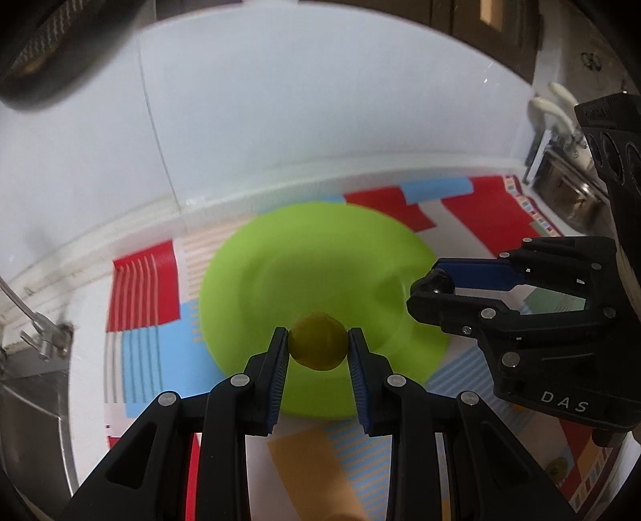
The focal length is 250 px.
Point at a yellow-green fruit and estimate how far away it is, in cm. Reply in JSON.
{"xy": [319, 341], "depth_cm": 10.1}
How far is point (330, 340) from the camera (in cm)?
10.2
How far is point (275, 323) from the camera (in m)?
0.193
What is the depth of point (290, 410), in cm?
13.7
